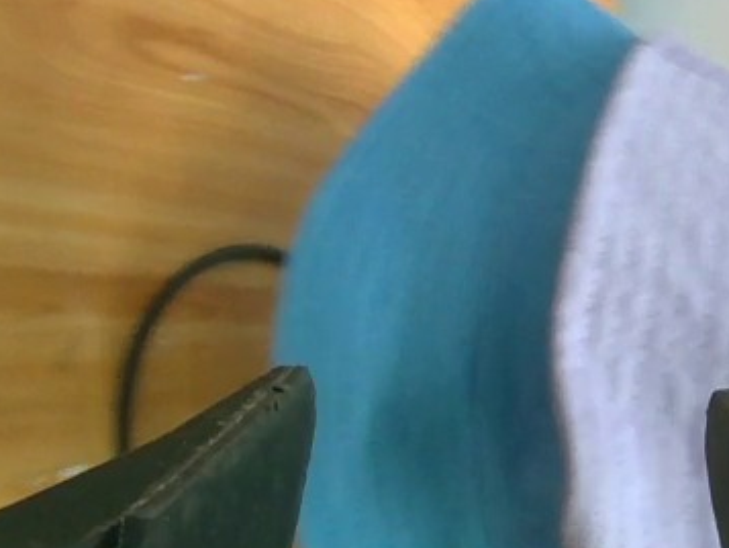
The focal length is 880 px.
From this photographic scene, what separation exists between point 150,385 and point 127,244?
0.155ft

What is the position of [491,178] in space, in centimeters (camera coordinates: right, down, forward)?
(3.5, -2.6, 24.0)

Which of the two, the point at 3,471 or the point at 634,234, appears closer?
the point at 634,234

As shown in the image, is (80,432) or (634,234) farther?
(80,432)

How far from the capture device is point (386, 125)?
0.249 meters

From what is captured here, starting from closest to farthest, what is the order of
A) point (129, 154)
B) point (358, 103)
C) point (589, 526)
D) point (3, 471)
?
1. point (589, 526)
2. point (3, 471)
3. point (129, 154)
4. point (358, 103)

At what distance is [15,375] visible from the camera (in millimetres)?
269

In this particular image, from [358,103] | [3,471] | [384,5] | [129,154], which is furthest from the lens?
[384,5]

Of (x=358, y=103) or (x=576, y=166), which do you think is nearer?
(x=576, y=166)

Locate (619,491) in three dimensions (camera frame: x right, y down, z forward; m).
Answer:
(0.054, 0.046, 0.179)

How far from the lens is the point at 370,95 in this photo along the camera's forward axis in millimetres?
442

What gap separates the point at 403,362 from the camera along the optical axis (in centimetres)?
23.2

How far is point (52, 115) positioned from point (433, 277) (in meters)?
0.139

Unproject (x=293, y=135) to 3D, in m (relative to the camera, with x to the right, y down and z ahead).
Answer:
(-0.029, -0.059, 0.389)

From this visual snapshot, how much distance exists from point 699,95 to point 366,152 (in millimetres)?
90

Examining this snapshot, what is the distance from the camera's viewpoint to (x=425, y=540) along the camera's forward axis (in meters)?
0.232

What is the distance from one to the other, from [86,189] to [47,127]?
22 millimetres

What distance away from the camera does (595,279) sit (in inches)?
7.43

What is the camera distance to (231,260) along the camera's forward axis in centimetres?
34.5

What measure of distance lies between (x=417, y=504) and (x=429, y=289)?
0.056m

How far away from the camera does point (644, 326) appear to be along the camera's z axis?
187 millimetres

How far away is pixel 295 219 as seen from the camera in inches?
14.92

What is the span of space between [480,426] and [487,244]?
4.8cm
